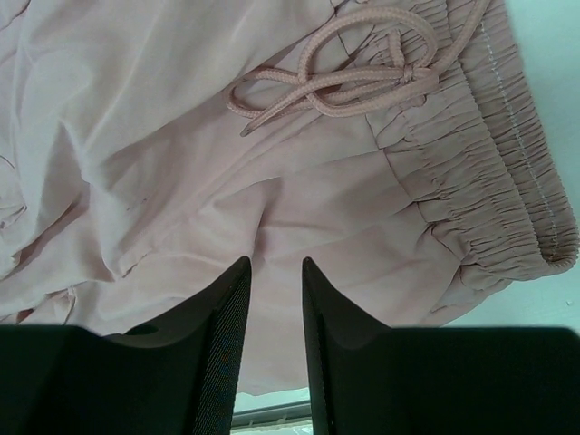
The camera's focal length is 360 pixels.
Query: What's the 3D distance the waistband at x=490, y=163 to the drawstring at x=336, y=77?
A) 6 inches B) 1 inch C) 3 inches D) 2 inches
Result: C)
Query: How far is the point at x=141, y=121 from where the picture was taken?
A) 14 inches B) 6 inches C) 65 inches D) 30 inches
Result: B)
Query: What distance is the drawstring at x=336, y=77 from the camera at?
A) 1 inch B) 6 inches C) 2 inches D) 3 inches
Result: B)
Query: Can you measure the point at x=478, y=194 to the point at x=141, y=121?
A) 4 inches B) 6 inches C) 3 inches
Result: B)
